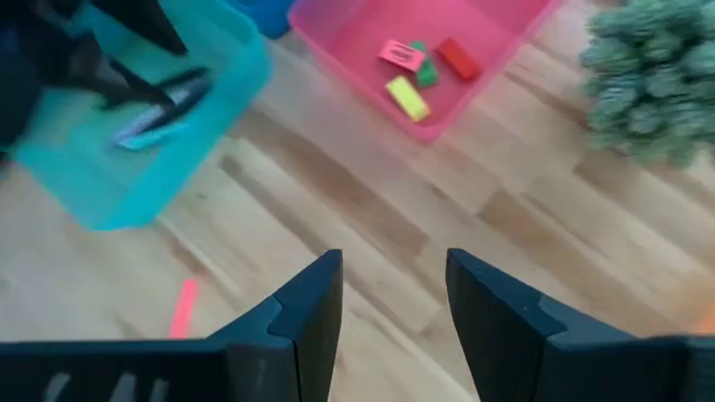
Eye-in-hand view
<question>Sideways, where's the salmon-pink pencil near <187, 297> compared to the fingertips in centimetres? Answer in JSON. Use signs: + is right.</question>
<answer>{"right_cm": -19.9}</answer>
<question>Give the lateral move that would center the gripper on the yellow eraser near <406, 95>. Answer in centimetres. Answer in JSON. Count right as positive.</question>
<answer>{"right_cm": 3.2}</answer>
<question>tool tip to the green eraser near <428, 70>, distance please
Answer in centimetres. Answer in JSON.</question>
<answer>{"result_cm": 31.5}</answer>
